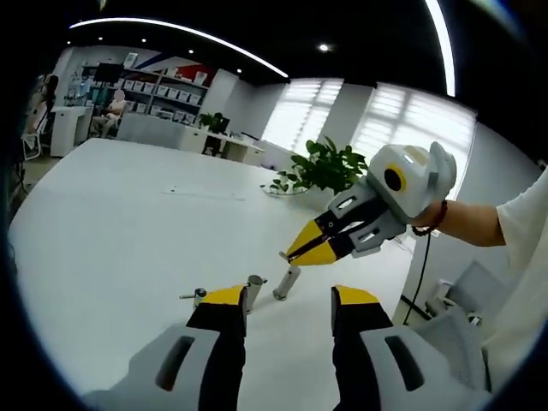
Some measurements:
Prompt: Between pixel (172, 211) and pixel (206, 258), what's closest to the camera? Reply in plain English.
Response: Pixel (206, 258), I think.

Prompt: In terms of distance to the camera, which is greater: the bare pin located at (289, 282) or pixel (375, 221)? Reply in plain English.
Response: The bare pin located at (289, 282) is further.

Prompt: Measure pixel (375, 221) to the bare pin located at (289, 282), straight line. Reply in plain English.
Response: Close to 0.163 m.

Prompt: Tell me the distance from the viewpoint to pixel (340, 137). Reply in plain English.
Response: 2.633 m or so.

